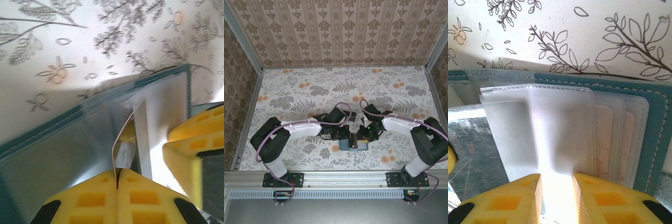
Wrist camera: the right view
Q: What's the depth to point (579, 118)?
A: Approximately 80 millimetres.
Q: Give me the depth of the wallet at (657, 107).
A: The wallet at (657, 107) sits about 67 millimetres away.
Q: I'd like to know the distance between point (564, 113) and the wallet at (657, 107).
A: About 36 millimetres, straight-line.
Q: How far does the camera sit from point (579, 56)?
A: It's 73 millimetres away.
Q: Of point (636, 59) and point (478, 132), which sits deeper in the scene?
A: Point (478, 132), it's more distant.
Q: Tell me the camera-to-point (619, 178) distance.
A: Estimated at 89 millimetres.
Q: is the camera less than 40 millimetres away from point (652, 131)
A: No.
